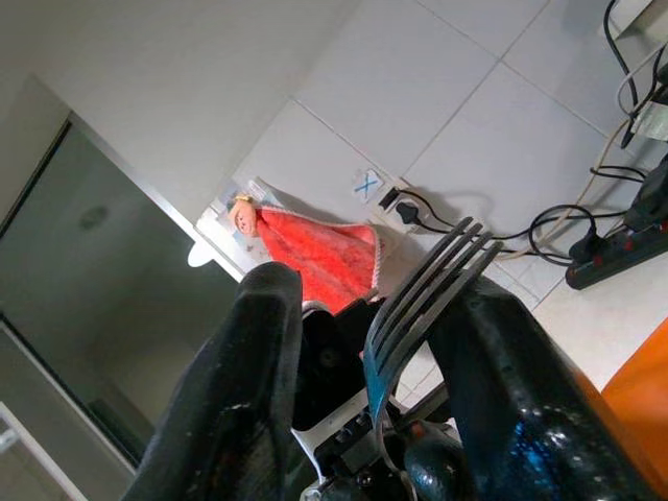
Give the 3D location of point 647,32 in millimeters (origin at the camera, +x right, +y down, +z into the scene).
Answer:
(508, -344, 675)

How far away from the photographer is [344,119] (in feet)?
2.737

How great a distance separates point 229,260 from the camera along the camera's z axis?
914 mm

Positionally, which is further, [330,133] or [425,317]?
[330,133]

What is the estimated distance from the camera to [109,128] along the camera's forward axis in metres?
0.968

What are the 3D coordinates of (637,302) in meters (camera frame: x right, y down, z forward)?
(0.344, 0.064, 0.471)

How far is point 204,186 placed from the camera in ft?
3.018

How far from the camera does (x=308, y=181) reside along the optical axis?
85.9cm

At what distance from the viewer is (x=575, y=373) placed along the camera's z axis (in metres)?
0.063

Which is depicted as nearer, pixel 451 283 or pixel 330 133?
pixel 451 283

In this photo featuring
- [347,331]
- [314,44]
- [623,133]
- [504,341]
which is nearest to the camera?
[504,341]

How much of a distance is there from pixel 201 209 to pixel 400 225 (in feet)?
1.450

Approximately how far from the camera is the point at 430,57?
0.792m

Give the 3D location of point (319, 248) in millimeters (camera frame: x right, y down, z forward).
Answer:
(-26, 6, 769)

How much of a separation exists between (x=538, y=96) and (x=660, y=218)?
357mm

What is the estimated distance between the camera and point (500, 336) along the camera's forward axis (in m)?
0.066

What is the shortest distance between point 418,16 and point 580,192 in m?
0.444

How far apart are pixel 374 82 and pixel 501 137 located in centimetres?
26.3

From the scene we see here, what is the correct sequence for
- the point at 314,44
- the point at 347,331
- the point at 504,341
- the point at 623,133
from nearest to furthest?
the point at 504,341, the point at 347,331, the point at 623,133, the point at 314,44

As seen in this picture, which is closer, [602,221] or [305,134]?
[602,221]

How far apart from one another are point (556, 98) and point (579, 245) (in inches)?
11.42

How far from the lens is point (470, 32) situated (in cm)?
77.6

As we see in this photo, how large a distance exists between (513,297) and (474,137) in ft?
2.534
